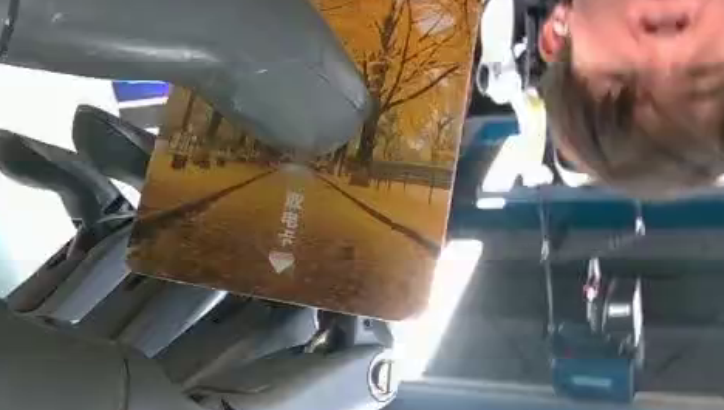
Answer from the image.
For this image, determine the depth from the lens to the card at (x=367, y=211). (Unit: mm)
Depth: 122 millimetres.
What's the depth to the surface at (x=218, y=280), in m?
Maybe 0.12 metres.
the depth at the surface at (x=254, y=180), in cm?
Looks like 12 centimetres.
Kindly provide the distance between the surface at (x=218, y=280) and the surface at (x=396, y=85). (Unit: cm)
5 centimetres
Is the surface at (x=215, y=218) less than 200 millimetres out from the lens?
yes
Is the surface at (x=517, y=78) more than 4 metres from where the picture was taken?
no
